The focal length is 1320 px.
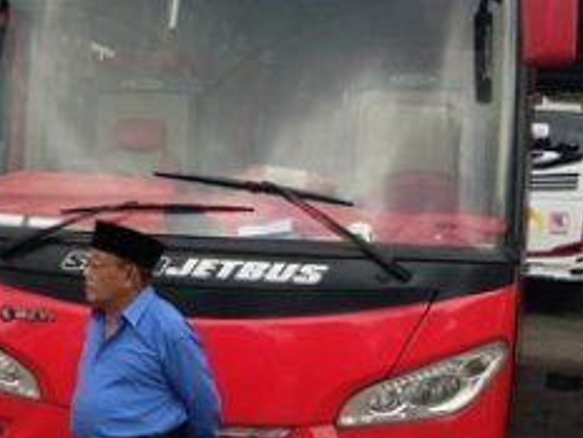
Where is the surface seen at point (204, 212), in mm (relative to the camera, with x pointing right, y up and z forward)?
(-323, 23, 4896)

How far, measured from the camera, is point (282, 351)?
462 centimetres

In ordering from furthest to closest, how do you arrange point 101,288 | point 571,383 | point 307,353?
point 571,383 > point 307,353 > point 101,288

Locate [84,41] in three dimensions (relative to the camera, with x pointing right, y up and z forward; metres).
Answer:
(-0.83, 0.71, 5.29)

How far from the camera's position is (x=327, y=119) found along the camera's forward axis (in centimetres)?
508

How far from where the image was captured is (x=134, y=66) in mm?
5224

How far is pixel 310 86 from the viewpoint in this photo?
513 centimetres

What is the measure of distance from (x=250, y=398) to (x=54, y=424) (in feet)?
2.39

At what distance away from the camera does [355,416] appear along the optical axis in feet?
15.2

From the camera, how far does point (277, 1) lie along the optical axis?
522 cm

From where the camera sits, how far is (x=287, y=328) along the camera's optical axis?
462 centimetres

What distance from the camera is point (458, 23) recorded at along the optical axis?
5144mm

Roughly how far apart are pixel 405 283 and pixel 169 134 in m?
1.12

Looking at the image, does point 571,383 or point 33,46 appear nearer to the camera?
point 33,46

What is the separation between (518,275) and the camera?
505cm

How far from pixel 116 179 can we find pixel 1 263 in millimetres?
550

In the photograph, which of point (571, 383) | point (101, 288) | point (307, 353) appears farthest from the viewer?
point (571, 383)

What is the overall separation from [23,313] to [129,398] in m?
1.14

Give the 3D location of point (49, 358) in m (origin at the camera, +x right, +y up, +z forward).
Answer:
(-0.88, -0.51, 4.72)

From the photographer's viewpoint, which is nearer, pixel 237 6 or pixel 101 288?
pixel 101 288

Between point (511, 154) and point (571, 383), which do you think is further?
point (571, 383)

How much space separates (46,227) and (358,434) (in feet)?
4.55

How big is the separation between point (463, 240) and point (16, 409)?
5.72 ft
